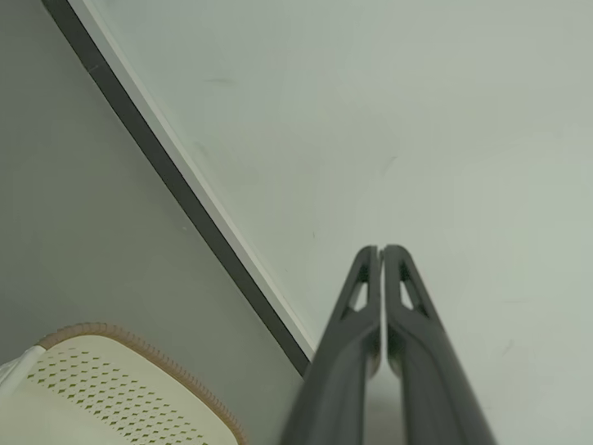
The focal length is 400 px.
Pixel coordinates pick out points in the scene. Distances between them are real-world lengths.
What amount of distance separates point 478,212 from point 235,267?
0.463 metres

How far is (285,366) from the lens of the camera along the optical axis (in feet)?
2.834

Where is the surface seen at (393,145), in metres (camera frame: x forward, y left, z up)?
(0.588, -0.147, 0.118)

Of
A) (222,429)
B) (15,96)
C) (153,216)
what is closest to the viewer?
(222,429)

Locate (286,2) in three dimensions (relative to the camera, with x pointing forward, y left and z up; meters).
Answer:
(0.543, 0.012, 0.295)

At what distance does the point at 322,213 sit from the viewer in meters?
0.686

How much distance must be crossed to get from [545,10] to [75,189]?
2.197ft

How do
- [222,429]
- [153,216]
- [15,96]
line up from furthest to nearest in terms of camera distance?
[153,216] → [15,96] → [222,429]

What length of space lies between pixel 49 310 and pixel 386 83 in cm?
51.9

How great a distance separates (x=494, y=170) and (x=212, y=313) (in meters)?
0.539

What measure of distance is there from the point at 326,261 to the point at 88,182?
1.273 feet

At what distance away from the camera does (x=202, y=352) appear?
2.304ft

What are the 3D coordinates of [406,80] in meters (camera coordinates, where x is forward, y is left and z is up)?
(0.539, -0.153, 0.199)

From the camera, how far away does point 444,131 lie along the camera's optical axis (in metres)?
0.554

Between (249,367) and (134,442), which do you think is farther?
(249,367)

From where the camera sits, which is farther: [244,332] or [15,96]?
[244,332]

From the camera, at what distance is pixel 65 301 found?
1.807 ft

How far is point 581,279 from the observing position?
1.943 ft

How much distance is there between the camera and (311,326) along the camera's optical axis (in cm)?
82.5

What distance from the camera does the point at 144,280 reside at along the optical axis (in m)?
0.655

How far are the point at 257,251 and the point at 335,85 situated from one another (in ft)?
1.128

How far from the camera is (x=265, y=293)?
798 millimetres

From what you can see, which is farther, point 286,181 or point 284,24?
point 286,181
